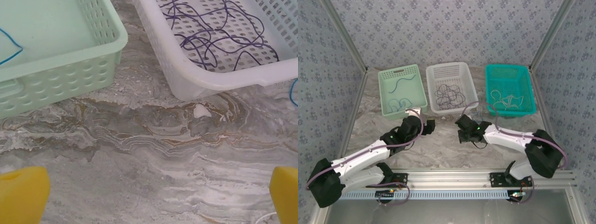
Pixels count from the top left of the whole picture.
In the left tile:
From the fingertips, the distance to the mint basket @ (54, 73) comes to 13.2 cm.
